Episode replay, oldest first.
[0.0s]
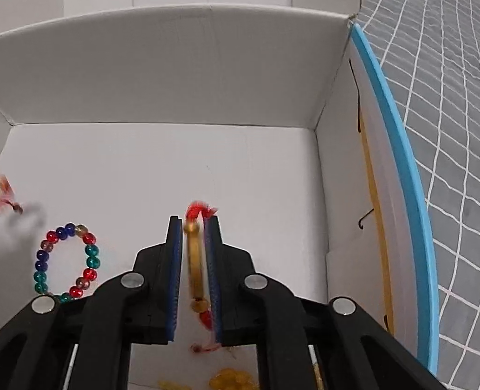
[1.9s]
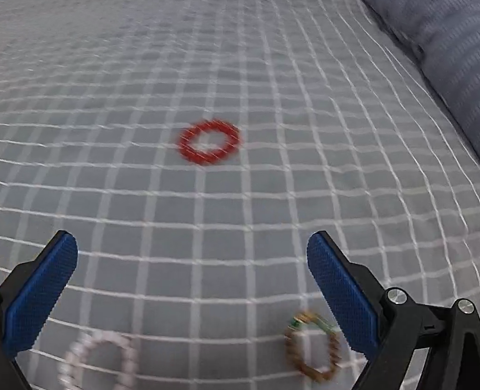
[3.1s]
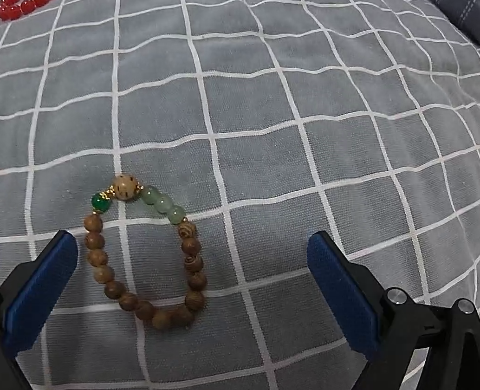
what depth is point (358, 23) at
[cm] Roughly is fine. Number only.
18
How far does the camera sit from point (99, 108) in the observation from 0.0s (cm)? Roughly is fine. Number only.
22
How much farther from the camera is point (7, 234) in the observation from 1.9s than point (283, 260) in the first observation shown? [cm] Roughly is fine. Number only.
3
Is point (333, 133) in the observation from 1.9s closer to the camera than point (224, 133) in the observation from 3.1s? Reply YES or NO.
NO.
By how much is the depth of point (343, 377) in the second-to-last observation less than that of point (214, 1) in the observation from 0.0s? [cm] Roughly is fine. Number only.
11
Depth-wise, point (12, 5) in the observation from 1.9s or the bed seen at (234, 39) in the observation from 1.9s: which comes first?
bed seen at (234, 39) in the observation from 1.9s
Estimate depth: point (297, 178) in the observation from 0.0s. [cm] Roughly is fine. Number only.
23
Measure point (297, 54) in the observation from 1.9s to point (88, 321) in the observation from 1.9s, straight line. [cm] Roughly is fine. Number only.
53
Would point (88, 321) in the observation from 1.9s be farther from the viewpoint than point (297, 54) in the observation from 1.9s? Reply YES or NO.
NO.
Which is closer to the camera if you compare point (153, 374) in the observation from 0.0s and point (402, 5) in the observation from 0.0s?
point (153, 374) in the observation from 0.0s
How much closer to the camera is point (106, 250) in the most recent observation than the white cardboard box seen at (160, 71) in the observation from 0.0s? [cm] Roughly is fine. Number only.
8
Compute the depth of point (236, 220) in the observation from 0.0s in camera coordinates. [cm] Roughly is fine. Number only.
21
